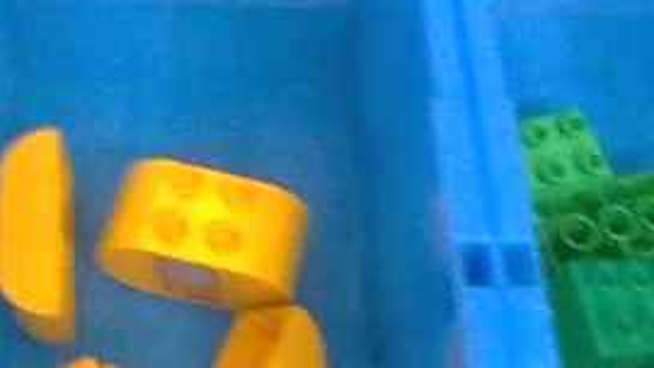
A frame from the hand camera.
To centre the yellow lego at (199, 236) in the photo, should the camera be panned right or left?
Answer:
left
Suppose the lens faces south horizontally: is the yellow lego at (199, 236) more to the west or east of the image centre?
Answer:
east
